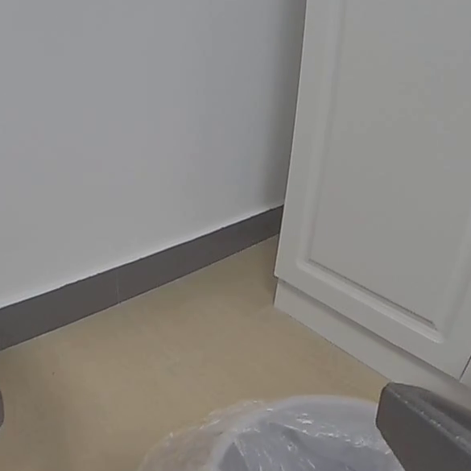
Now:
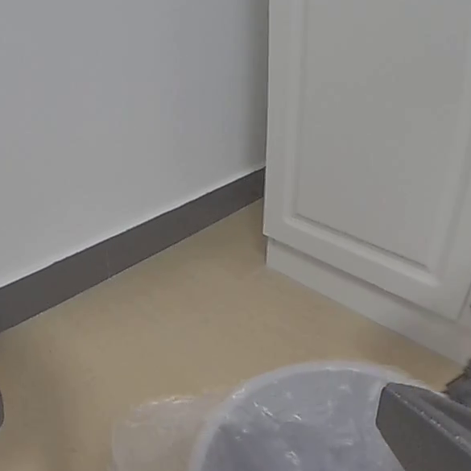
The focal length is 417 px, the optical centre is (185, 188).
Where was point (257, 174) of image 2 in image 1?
[273, 213]
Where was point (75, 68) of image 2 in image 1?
[106, 96]
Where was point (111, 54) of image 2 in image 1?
[142, 85]
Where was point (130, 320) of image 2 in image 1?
[135, 348]
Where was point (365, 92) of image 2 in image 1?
[389, 148]
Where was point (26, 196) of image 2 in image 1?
[46, 218]
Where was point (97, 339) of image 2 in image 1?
[102, 364]
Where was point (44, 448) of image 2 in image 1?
[42, 468]
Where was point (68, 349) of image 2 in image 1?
[72, 372]
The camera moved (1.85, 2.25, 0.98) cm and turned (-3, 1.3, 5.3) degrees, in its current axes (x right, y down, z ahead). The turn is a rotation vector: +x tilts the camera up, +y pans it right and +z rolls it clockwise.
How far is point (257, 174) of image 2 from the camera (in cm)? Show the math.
Same point in image 1: (273, 213)
Lens distortion: small
With the camera's turn undone = (273, 213) rotated by (3, -1.3, -5.3) degrees = (264, 183)
Parallax in y = 183 − 174 = 9 px, too small to triangulate
Depth by eye ≈ 111.3 cm
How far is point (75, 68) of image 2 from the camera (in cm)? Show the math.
Same point in image 1: (106, 96)
Lens distortion: too large to triangulate
Depth by eye ≈ 67.5 cm
